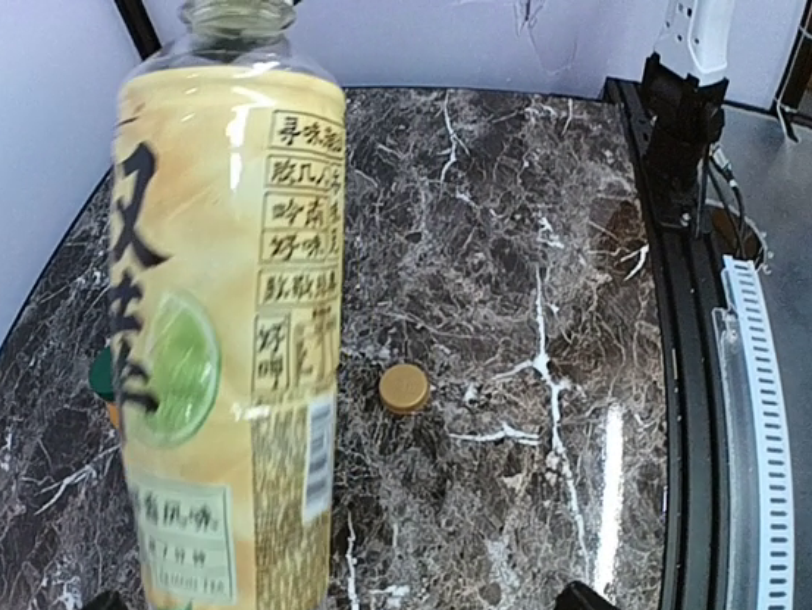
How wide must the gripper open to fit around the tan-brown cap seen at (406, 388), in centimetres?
3.9 cm

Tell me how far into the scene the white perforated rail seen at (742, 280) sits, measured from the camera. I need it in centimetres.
38.3 cm

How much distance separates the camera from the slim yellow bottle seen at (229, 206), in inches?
4.1 in

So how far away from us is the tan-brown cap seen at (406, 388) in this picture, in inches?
15.5 in

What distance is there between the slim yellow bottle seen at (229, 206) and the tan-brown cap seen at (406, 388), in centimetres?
30.6 cm

